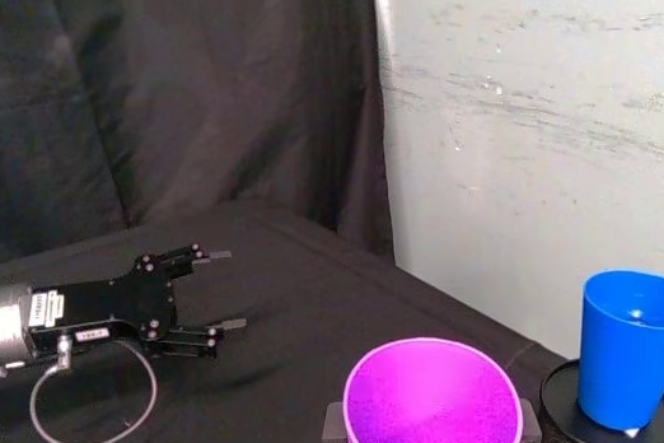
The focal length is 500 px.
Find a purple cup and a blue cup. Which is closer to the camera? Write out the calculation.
Purple cup: pixel (431, 407), depth ~ 17.0 cm
Blue cup: pixel (660, 313), depth ~ 30.2 cm
Depths: 17.0 < 30.2
Closer to the camera: purple cup
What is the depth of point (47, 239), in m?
0.740
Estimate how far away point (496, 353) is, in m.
0.510
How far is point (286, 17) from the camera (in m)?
0.808
